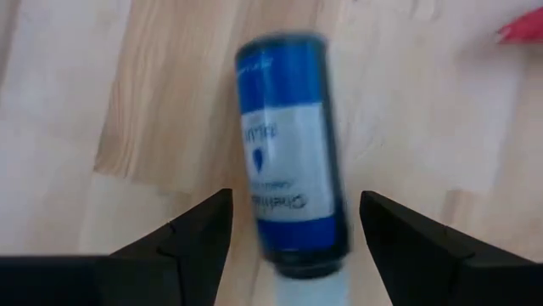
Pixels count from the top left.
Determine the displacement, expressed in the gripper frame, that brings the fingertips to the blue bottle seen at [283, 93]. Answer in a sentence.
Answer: Relative to the gripper's fingertips, the blue bottle is positioned 0.7 cm left, 4.4 cm up and 1.0 cm back.
